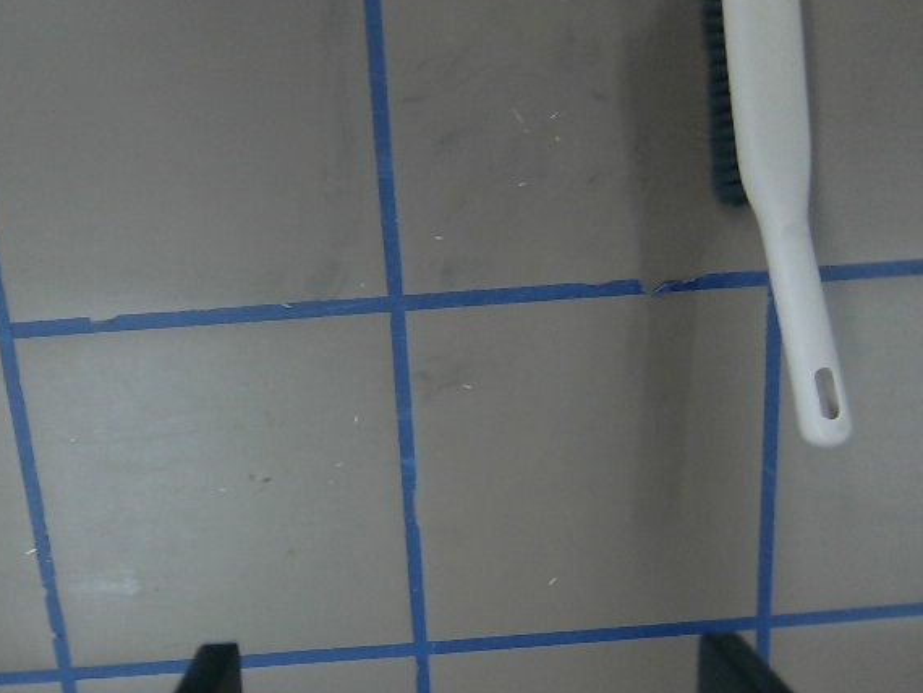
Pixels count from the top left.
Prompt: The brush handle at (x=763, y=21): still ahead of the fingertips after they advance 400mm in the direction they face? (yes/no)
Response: No

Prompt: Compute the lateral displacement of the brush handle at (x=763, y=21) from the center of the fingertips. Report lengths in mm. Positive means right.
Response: 169

